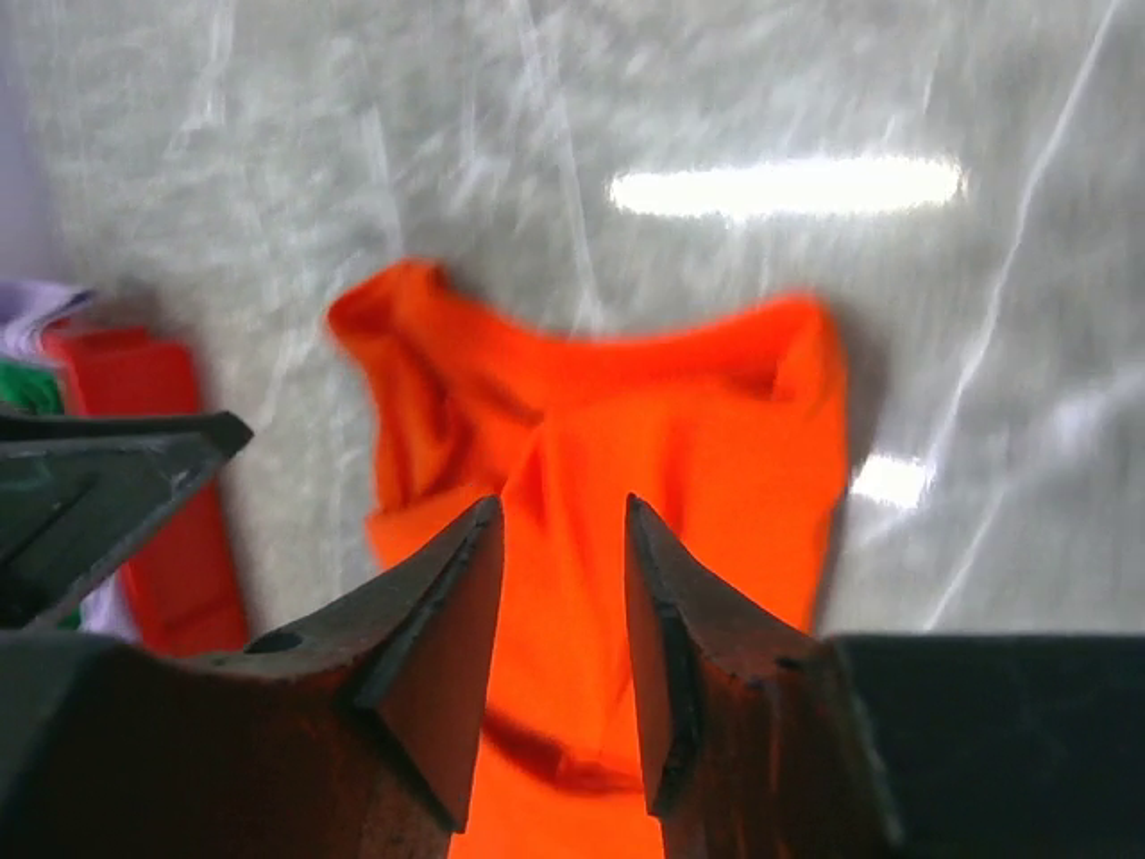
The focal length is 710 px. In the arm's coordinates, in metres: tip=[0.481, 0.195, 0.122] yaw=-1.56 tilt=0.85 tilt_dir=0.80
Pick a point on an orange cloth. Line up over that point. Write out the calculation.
Orange cloth: pixel (712, 421)
Going straight down, the gripper lands at: (758, 415)
Error right in the picture ≈ -0.015 m
Error up in the picture ≈ -0.005 m
Picture right, in the arm's axes = (cos(yaw), sin(yaw)) = (cos(-1.56), sin(-1.56)) = (0.011, -1.000)
Picture up, in the arm's axes = (-sin(yaw), cos(yaw)) = (1.000, 0.011)
Move = error right × picture right + error up × picture up = -0.015 × (0.011, -1.000) + (-0.005) × (1.000, 0.011) = (-0.005, 0.015) m
New position = tip + move = (0.481, 0.195) + (-0.005, 0.015) = (0.476, 0.210) m
Length of the move = √((-0.005)² + 0.015²) = 0.016 m
Lined up to begin with (within 0.02 m)? 0.016 < 0.02, so yes
